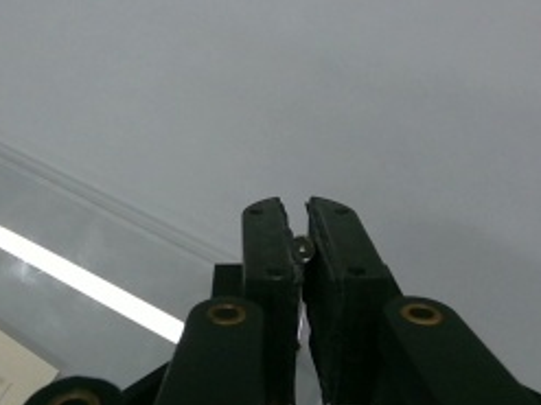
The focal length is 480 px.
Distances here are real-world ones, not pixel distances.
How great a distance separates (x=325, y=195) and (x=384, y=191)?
0.81 inches

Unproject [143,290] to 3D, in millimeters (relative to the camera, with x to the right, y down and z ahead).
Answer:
(-41, 28, 150)

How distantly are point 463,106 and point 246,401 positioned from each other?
0.164 metres

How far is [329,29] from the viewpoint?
0.675 ft

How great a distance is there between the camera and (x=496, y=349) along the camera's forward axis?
0.141 m

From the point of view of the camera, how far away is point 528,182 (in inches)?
6.64

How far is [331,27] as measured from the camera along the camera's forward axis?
8.12 inches

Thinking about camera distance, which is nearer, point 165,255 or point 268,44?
point 165,255

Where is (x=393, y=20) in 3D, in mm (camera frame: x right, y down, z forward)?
(53, -78, 208)

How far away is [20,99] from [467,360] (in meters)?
0.190

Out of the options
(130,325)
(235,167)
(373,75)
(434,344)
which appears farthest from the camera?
(373,75)

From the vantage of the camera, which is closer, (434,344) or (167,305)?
(434,344)

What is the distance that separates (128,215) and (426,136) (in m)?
0.112

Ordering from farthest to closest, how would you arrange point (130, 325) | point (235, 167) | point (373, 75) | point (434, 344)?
1. point (373, 75)
2. point (235, 167)
3. point (130, 325)
4. point (434, 344)

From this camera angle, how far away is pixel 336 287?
7.7cm

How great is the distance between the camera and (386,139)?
0.178 meters

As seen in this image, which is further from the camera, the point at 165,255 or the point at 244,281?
the point at 165,255

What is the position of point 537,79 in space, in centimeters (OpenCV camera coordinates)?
(10.5, -4.8, 19.1)

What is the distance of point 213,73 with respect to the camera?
0.194 metres

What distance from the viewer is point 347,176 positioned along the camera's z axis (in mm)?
170

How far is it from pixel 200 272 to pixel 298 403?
0.052 m

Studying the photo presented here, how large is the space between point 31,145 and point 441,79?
161 mm

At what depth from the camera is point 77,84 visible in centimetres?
19.2
